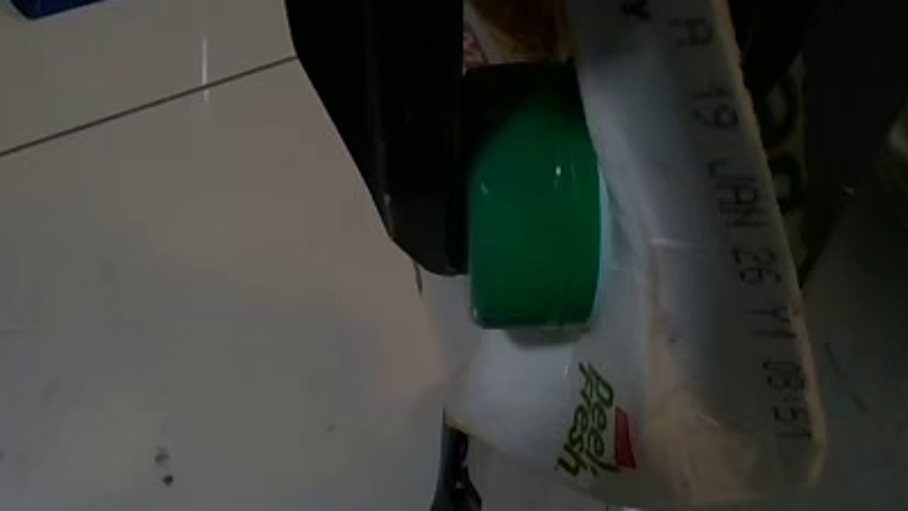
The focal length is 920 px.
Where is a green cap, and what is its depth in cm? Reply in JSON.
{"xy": [532, 223], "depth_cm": 8.5}
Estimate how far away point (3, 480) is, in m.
0.59
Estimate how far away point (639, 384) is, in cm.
9.2
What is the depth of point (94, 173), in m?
0.61
